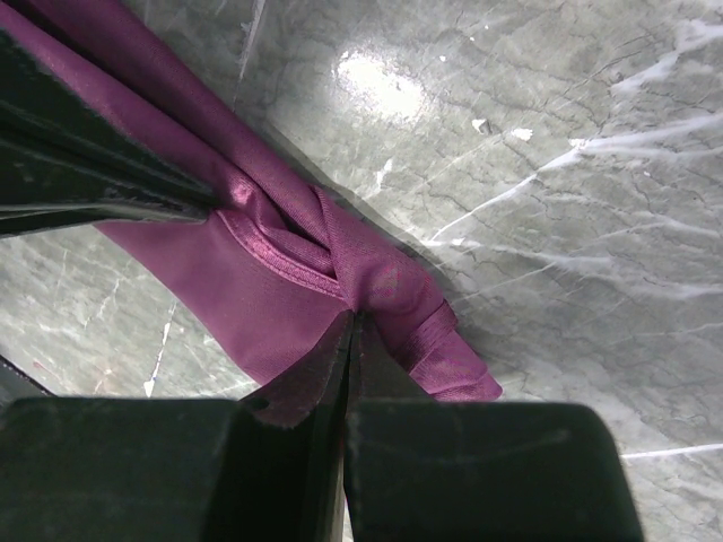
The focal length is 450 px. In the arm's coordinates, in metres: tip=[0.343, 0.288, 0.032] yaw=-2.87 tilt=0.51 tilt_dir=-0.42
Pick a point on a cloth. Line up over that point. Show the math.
Cloth: at (279, 260)
Where the gripper would land: (373, 297)
Error right in the picture ~ -0.026 m
Error up in the picture ~ 0.020 m
Picture right, in the arm's axes = (cos(yaw), sin(yaw)) = (cos(-2.87), sin(-2.87)) = (-0.963, -0.268)
Picture up, in the arm's axes = (-sin(yaw), cos(yaw)) = (0.268, -0.963)
Move = error right * picture right + error up * picture up = -0.026 * (-0.963, -0.268) + 0.020 * (0.268, -0.963) = (0.030, -0.012) m
Goal = tip + move = (0.343, 0.288) + (0.030, -0.012) = (0.373, 0.276) m
Distance to move = sqrt(0.030**2 + (-0.012)**2) = 0.032 m
Lined up already (within 0.02 m)? 0.032 >= 0.02, so no
